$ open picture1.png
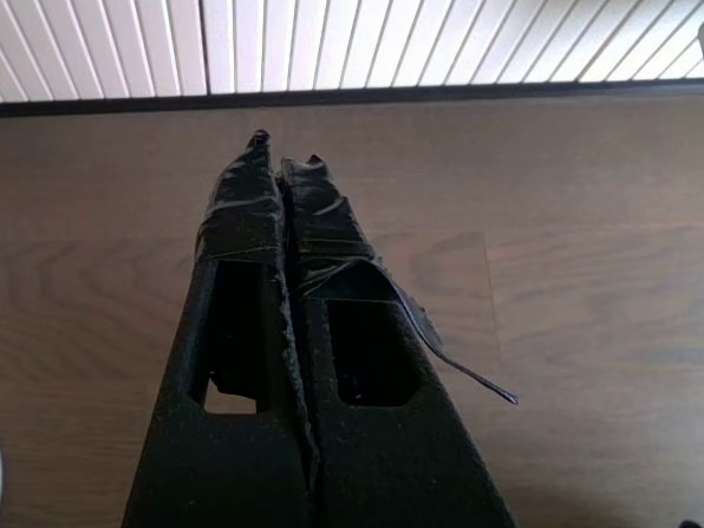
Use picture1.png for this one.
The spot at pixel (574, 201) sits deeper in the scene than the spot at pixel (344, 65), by 5 in.
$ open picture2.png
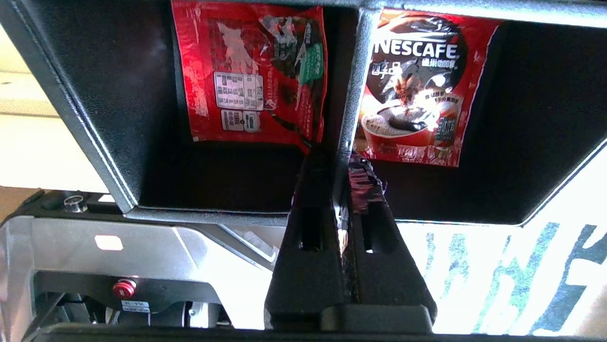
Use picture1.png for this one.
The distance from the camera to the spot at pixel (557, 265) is 28 in.
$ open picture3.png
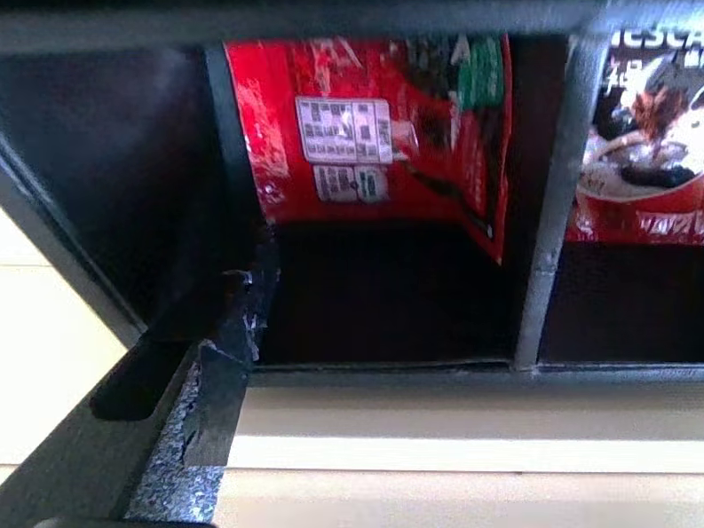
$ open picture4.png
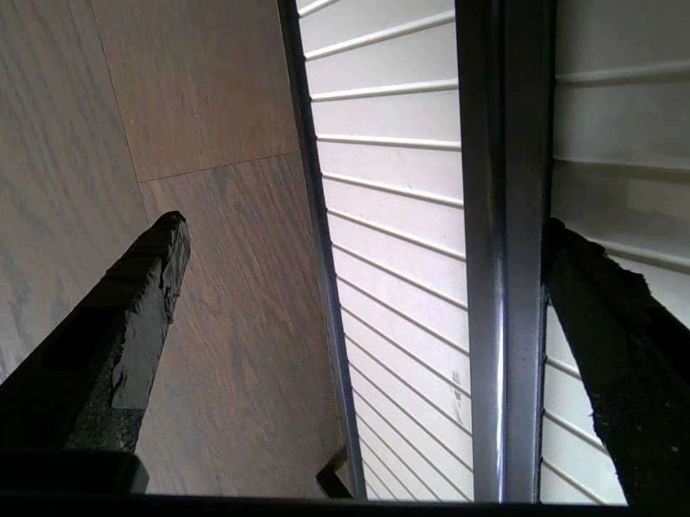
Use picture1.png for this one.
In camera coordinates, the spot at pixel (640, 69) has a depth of 26 in.
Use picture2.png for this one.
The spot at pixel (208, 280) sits 16 in from the camera.
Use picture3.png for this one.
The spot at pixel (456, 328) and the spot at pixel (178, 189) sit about 3 in from each other.
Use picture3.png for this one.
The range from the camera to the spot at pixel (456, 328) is 5 in.
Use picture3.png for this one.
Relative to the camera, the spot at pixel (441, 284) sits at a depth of 6 in.
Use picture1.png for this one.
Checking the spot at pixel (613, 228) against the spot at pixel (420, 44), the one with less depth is the spot at pixel (420, 44).
